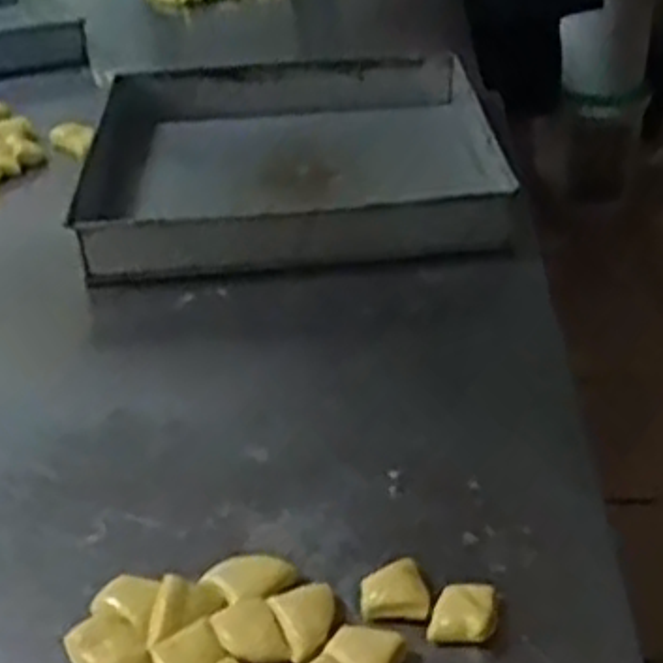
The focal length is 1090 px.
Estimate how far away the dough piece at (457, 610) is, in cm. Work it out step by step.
Edge pixels: (430, 614), (497, 614)
True span ≈ 3.9 cm
Apparent span = 497 - 430 = 67 px
Distance = focal length · true span / apparent span = 1090 · 3.9 / 67 = 63.4 cm
